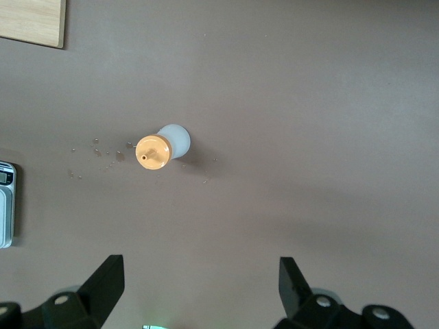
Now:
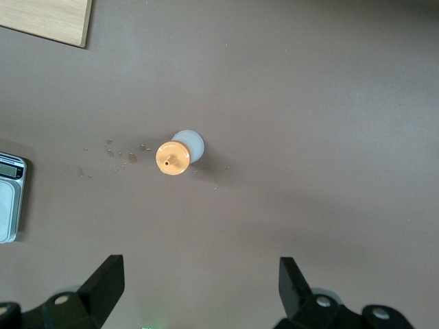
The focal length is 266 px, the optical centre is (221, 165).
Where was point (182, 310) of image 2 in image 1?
[181, 305]
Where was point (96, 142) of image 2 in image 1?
[83, 142]
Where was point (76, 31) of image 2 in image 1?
[52, 32]
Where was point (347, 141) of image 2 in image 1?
[336, 125]
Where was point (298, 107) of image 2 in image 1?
[282, 93]
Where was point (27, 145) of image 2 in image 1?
[15, 150]
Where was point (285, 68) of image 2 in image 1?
[267, 54]
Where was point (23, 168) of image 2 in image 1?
[13, 174]
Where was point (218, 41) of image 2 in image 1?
[196, 31]
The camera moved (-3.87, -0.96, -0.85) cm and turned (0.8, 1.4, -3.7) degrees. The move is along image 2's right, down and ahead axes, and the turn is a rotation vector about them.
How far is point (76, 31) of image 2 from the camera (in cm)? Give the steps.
In image 1: (52, 32)
Lens distortion: small
Without the rotation = (52, 32) rotated by (-0.8, -1.4, 3.7) degrees = (53, 24)
Parallax in x = 53 - 76 = -23 px
Pixels from centre = 53 - 221 = -168 px
Depth = (focal length * move right - pixels from centre * move ahead) / parallax = (266 * (-3.87) - (-168) * (-0.85)) / (-23) = (-1029.42 - 142.8) / (-23) = -1172.22 / (-23) = 51.0 cm
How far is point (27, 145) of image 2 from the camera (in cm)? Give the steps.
In image 1: (15, 150)
Lens distortion: small
Without the rotation = (15, 150) rotated by (-0.8, -1.4, 3.7) degrees = (6, 140)
Parallax in x = 6 - 27 = -21 px
Pixels from centre = 6 - 221 = -215 px
Depth = (focal length * move right - pixels from centre * move ahead) / parallax = (266 * (-3.87) - (-215) * (-0.85)) / (-21) = (-1029.42 - 182.75) / (-21) = -1212.17 / (-21) = 57.7 cm
